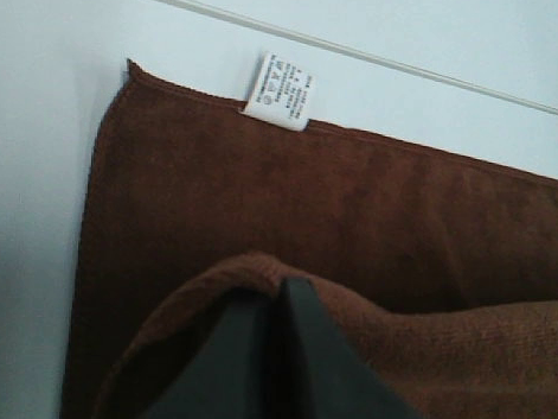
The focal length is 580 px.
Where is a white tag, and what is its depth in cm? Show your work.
Pixel: (279, 91)
Edges: (272, 123), (293, 64)
Size in the image = √((293 - 272)² + (123 - 64)²) = 63 px
True size ≈ 2.5 cm
Depth = focal length · true size / size in the image = 580 · 2.5 / 63 = 23.0 cm
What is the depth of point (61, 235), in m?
0.179
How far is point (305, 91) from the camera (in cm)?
23.1
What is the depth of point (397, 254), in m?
0.247
